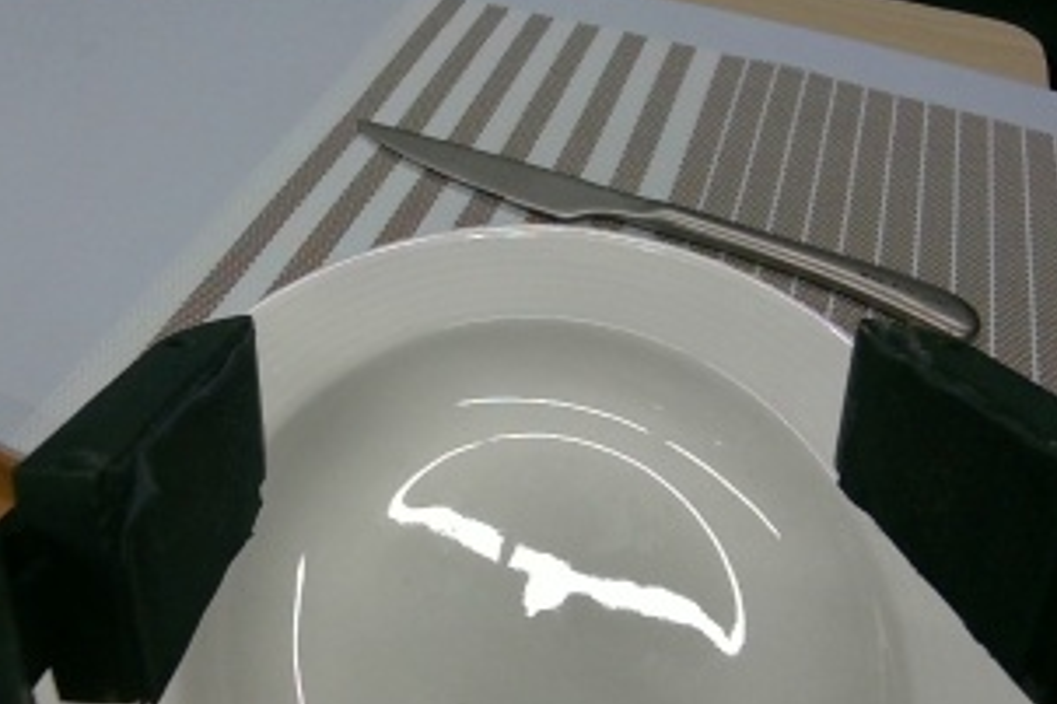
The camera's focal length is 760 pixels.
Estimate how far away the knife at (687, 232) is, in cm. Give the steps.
True span ≈ 22.3 cm
Edge pixels: (370, 137), (977, 319)
Span in pixels = √((977 - 370)² + (319 - 137)²) = 634 px
Distance = focal length · true span / span in pixels = 760 · 22.3 / 634 = 26.7 cm
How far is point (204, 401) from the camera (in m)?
0.07
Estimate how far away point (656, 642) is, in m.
0.18
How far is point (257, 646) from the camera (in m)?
0.17
